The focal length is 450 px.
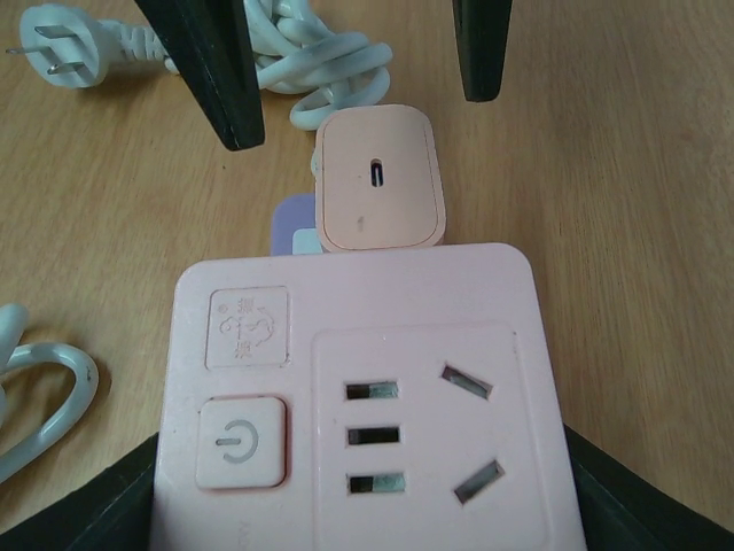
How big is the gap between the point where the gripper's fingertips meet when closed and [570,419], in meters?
0.089

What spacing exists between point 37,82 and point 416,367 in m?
0.250

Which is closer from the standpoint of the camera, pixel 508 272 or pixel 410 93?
pixel 508 272

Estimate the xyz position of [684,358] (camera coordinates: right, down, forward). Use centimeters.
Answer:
(11.3, 3.1, 15.8)

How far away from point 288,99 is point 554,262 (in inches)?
5.42

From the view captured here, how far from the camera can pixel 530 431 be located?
0.208 feet

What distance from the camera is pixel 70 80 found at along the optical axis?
0.648 feet

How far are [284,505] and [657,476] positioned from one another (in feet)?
0.450

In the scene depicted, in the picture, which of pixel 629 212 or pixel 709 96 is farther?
pixel 709 96

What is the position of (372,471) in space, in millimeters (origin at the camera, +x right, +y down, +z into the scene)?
(1, 27, 62)

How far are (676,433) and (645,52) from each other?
0.592 feet

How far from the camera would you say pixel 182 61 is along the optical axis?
0.090 meters

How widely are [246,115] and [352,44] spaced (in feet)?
0.303

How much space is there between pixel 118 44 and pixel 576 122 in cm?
20.9

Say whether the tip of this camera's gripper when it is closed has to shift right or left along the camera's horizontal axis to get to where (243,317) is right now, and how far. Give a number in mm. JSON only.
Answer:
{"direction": "left", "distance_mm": 19}

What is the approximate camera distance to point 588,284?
17.0 cm

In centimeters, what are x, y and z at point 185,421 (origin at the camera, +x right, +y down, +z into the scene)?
(-2.6, 2.2, 6.5)

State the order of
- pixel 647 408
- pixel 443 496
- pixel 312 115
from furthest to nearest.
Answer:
1. pixel 312 115
2. pixel 647 408
3. pixel 443 496

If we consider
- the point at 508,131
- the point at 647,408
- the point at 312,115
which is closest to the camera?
the point at 647,408

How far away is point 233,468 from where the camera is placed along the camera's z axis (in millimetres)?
62

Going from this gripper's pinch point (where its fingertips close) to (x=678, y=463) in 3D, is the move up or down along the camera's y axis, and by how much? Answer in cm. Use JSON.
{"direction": "down", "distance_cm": 2.8}

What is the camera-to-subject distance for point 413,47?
8.79 inches

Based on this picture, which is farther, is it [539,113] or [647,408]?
[539,113]

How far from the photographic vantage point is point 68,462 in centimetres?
14.7

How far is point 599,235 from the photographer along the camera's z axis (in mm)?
178

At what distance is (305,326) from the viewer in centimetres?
7.0

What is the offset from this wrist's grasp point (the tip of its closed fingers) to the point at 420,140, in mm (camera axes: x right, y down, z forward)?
(12, -64, 8)
